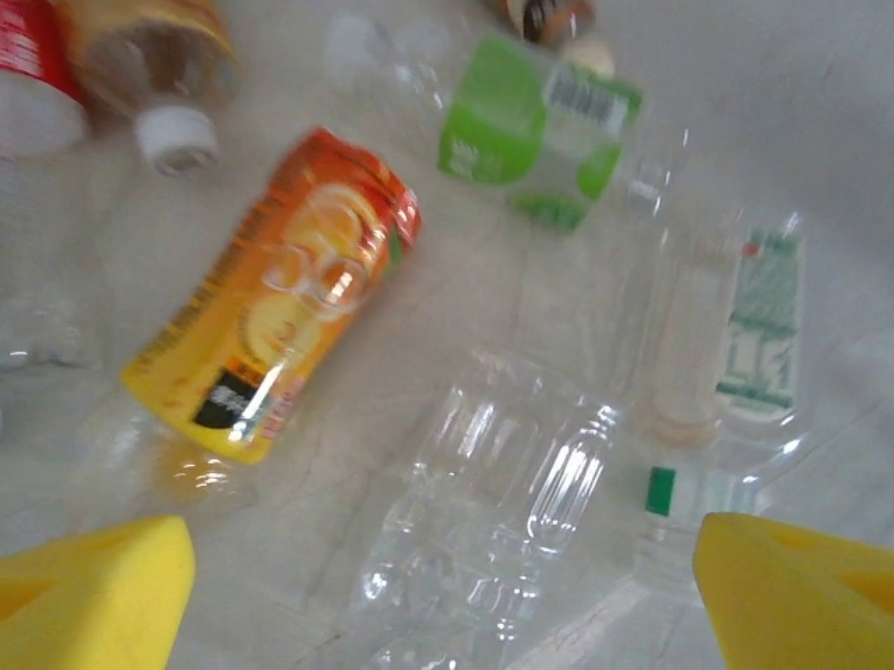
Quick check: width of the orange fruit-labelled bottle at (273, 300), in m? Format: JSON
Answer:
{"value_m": 0.053}
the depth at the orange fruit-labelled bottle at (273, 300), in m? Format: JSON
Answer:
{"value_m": 0.197}
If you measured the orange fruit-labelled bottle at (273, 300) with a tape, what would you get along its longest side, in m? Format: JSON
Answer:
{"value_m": 0.186}
